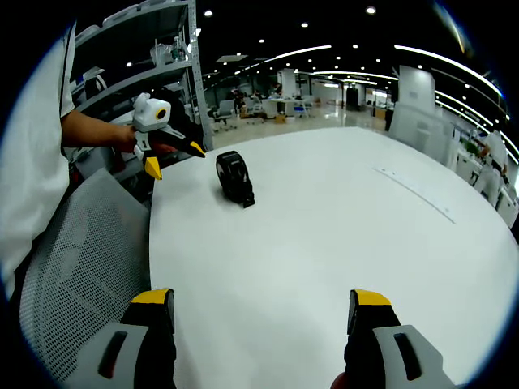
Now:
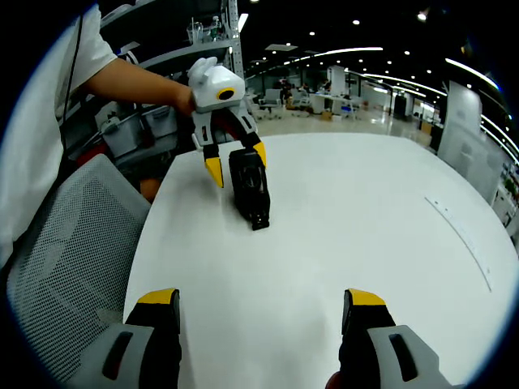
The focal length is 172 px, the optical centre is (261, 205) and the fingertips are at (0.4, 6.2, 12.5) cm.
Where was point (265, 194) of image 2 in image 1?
[248, 182]
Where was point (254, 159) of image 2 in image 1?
[237, 157]
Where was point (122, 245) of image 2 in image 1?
[132, 248]
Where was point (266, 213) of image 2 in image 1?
[252, 197]
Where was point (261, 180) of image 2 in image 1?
[244, 171]
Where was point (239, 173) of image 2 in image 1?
[228, 167]
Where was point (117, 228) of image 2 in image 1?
[125, 233]
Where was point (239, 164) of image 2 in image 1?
[227, 162]
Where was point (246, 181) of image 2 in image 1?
[235, 172]
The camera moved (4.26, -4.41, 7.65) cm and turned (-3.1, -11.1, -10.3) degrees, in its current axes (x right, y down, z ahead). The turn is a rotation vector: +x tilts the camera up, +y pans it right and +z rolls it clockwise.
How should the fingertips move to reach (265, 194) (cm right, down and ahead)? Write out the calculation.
Match in image 1: (248, 182)
Lens distortion: small
Corrected for the turn = (248, 182) rotated by (3.1, 11.1, 10.3) degrees = (287, 173)
Disparity in x = 287 - 265 = 22 px
Pixels from centre = 287 - 261 = 26 px
Depth = (focal length · move right - pixels from centre · move ahead) / disparity = (172 · 4.26 - 26 · 7.65) / 22 = (732.72 - 198.9) / 22 = 533.82 / 22 = 24.3 cm
Right of the camera = (x - centre x) · depth / focal length = (265 - 261) · 24.3 / 172 = 0.6 cm
Down from the camera = (y - centre y) · depth / focal length = (194 - 205) · 24.3 / 172 = -1.6 cm
From the fingertips = (right, down, depth) - fingertips = (0.6, -1.6, 24.3) - (0.4, 6.2, 12.5) = (0.2, -7.8, 11.8) cm
Between the fingers? no
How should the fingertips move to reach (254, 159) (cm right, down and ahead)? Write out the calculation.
Match in image 1: (237, 157)
Lens distortion: small
Corrected for the turn = (237, 157) rotated by (3.1, 11.1, 10.3) degrees = (280, 146)
Disparity in x = 280 - 254 = 26 px
Pixels from centre = 280 - 261 = 19 px
Depth = (focal length · move right - pixels from centre · move ahead) / disparity = (172 · 4.26 - 19 · 7.65) / 26 = (732.72 - 145.35) / 26 = 587.37 / 26 = 22.6 cm
Right of the camera ≈ -1.0 cm
Down from the camera ≈ -6.3 cm
From the fingertips = (right, down, depth) - fingertips = (-1.0, -6.3, 22.6) - (0.4, 6.2, 12.5) = (-1.4, -12.5, 10.1) cm
Between the fingers? no
